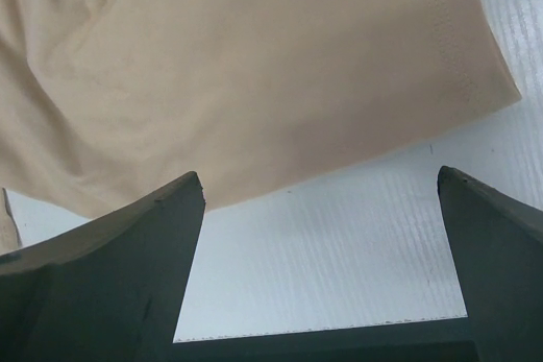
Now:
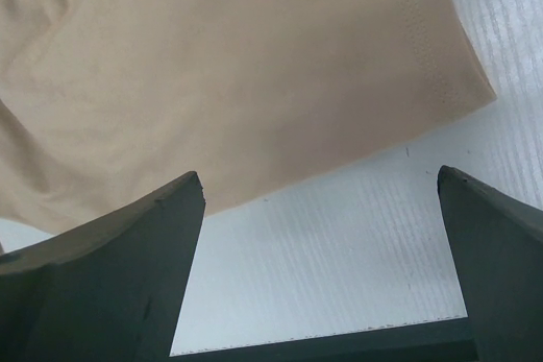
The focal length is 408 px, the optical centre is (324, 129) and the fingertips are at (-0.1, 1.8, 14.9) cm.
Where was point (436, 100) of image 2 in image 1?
[460, 99]
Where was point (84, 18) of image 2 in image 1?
[122, 10]
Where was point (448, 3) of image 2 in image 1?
[476, 4]
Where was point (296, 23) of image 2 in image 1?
[325, 20]
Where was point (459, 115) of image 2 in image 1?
[483, 114]
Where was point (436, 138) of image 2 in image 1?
[459, 136]
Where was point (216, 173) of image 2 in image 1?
[239, 164]
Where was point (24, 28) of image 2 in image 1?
[66, 19]
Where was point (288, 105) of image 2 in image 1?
[313, 100]
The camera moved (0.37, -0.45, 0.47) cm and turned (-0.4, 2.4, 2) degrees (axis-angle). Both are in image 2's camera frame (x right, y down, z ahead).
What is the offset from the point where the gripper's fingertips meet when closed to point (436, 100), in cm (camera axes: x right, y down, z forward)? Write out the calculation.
In image 1: (460, 99)
Lens distortion: small
Without the rotation = (460, 99) rotated by (0.4, -2.4, -2) degrees = (440, 92)
Parallax in y = 92 − 100 = -8 px, too small to triangulate
Estimated depth ≈ 18.4 cm
Right of the camera = (x − centre x) × depth ÷ focal length = (436 − 324) × 18.4 ÷ 408 = 5.1 cm
Down from the camera = (y − centre y) × depth ÷ focal length = (100 − 129) × 18.4 ÷ 408 = -1.3 cm
Offset = (right, down, depth) − fingertips = (5.1, -1.3, 18.4) − (-0.1, 1.8, 14.9) = (5.2, -3.1, 3.5) cm
Would the fingertips close on that exact spot? no
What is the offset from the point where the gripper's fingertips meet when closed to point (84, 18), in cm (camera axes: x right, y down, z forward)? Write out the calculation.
In image 1: (122, 10)
Lens distortion: small
Without the rotation = (122, 10) rotated by (0.4, -2.4, -2) degrees = (96, 12)
Parallax in x = 96 − 84 = 12 px
Pixels from centre = 96 − 324 = -228 px
Depth = (focal length × move right − pixels from centre × move ahead) ÷ parallax = (408 × 0.37 − (-228) × 0.47) ÷ 12 = (150.96 − (-107.16)) ÷ 12 = 258.12 ÷ 12 = 21.5 cm
Right of the camera ≈ -12.8 cm
Down from the camera ≈ -5.9 cm
Offset = (right, down, depth) − fingertips = (-12.8, -5.9, 21.5) − (-0.1, 1.8, 14.9) = (-12.7, -7.7, 6.6) cm
Would the fingertips close on that exact spot? no
